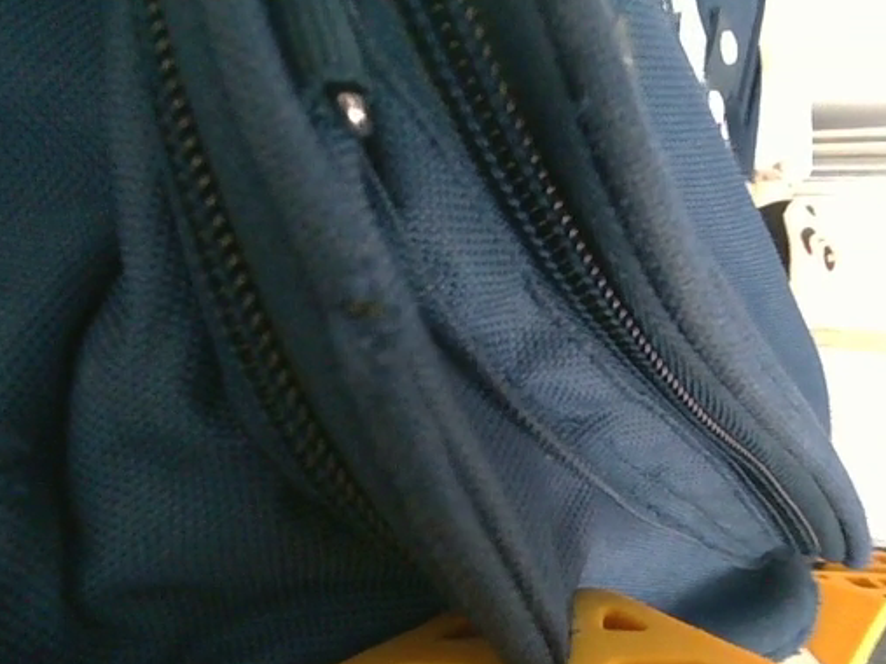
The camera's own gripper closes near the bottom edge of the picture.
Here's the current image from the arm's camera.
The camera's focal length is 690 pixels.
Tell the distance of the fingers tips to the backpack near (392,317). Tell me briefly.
It's 2.1 in.
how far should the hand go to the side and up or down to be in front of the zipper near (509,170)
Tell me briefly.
It needs 0.2 in to the left and 2.3 in up.
